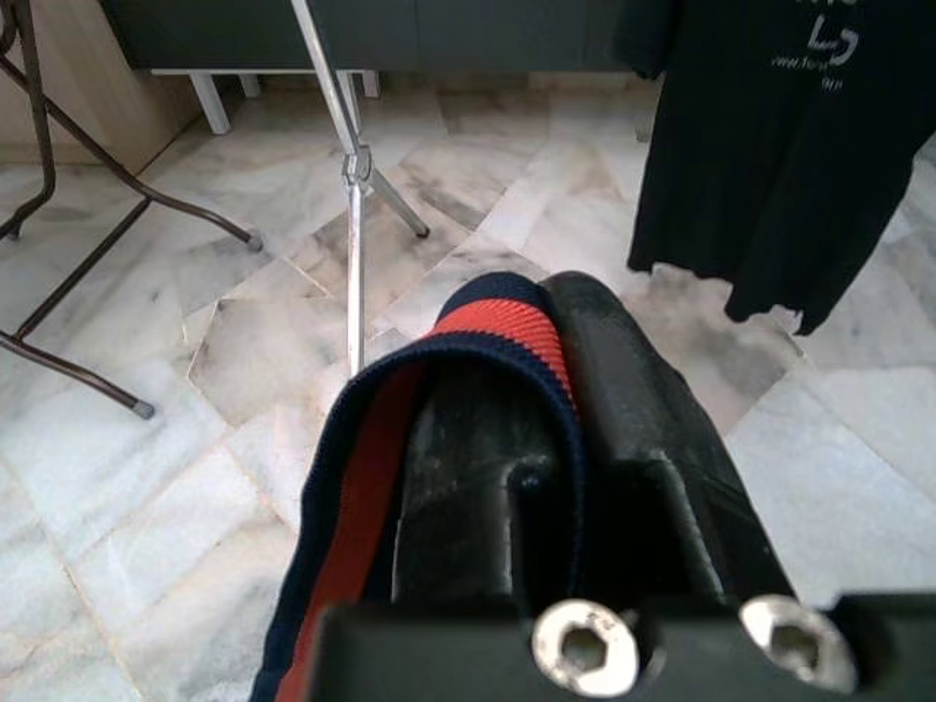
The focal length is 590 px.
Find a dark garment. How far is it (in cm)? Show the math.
Position in the image: (797, 110)
Edges: (647, 166), (910, 166)
Span in pixels = 910 - 647 = 263 px
Real span ~ 32.9 cm
Depth = focal length * real span / span in pixels = 590 * 32.9 / 263 = 73.8 cm
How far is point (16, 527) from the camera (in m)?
0.897
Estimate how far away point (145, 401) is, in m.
1.027
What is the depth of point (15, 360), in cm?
113.6
